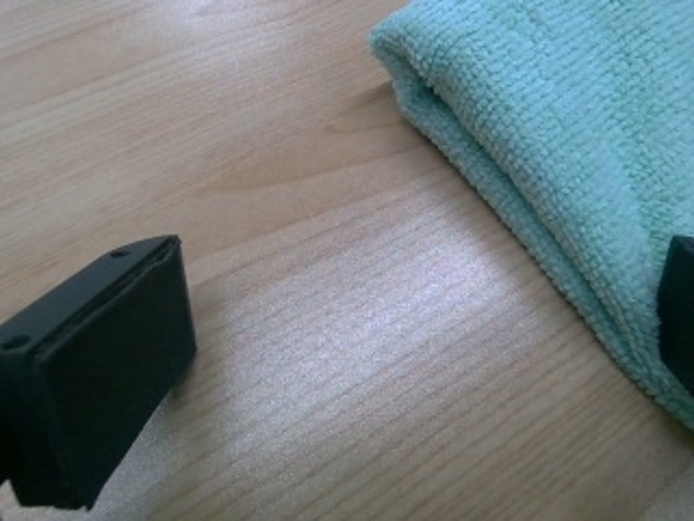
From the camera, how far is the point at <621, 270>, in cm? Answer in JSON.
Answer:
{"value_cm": 8.2}
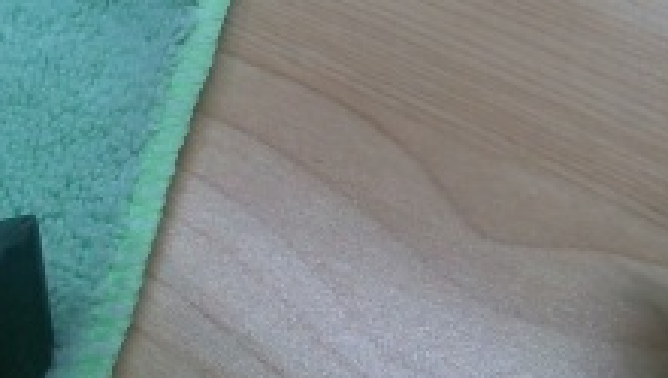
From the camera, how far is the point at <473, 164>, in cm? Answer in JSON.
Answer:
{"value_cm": 11.3}
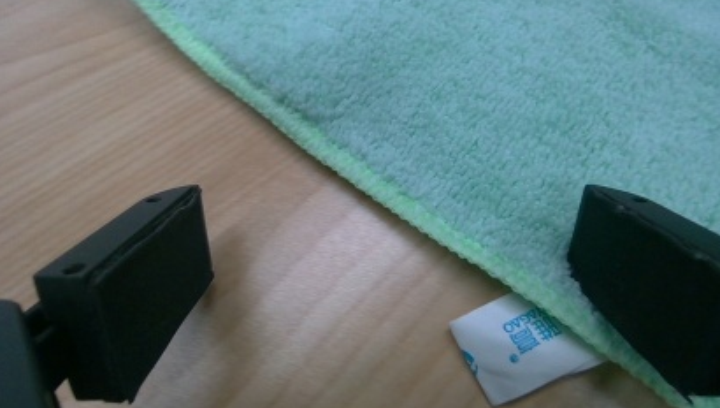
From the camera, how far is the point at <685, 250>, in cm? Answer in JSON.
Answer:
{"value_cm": 6.1}
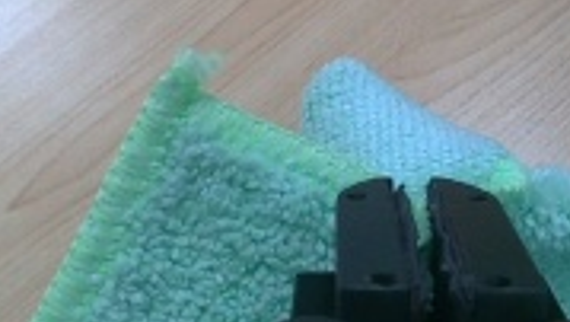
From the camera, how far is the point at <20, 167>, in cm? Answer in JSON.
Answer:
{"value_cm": 20.6}
